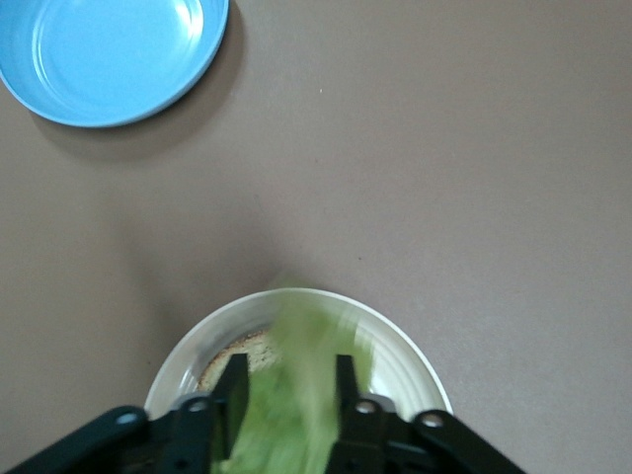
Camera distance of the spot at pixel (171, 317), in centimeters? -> About 27.6 centimeters.
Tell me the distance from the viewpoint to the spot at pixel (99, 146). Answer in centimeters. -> About 30.9 centimeters.
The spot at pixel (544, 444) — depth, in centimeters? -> The spot at pixel (544, 444) sits about 24.2 centimeters away.
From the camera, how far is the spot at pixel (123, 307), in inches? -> 11.1 inches, roughly.
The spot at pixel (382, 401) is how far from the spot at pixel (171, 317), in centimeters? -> Around 18.0 centimeters, point to point.
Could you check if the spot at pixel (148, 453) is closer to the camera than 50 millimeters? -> No.
